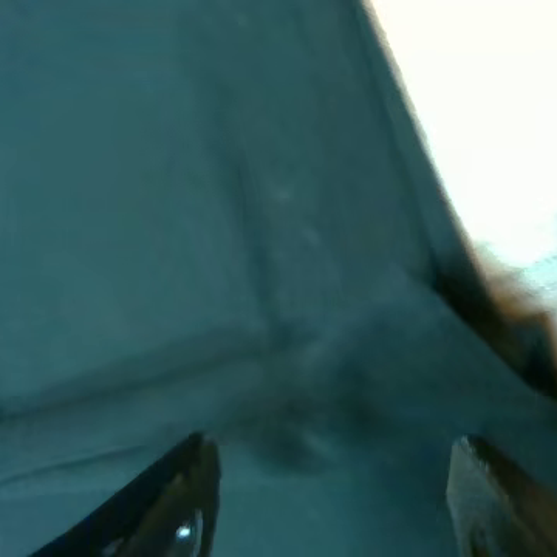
- Exercise: find the lateral displacement from the fingertips to the fabric seen at <153, 248>.
- Close to 2.3 in to the left.
- Would you say the end effector should go up or down, in its camera view, to point directly at the fabric seen at <153, 248>?
- Head up to aim at the fabric seen at <153, 248>.
- I need the approach-axis distance from the fingertips to the fabric seen at <153, 248>.
- Roughly 3.2 in.
